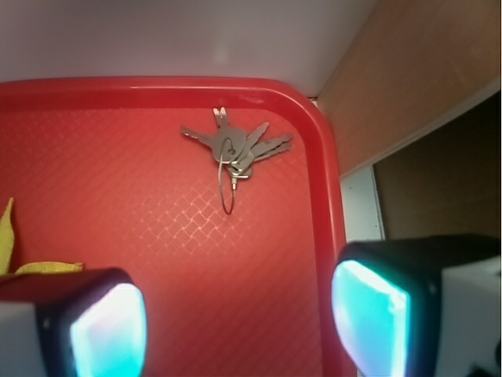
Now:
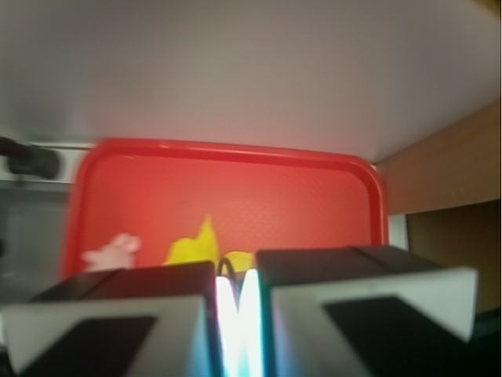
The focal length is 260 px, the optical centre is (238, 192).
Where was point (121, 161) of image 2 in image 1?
out of view
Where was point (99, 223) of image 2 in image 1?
out of view
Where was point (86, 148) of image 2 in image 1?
out of view
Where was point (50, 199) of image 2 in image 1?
out of view
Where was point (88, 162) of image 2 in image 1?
out of view
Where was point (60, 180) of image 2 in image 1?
out of view
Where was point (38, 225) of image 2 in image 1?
out of view
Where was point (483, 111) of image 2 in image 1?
out of view
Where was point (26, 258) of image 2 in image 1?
out of view
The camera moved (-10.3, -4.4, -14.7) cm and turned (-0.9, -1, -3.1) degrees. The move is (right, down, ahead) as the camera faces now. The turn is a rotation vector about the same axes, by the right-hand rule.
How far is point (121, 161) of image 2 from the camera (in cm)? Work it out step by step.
Same point in image 1: out of view, so can't triangulate
Depth: about 33.2 cm
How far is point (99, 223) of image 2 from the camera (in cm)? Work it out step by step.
Same point in image 1: out of view, so can't triangulate
Depth: about 31.4 cm
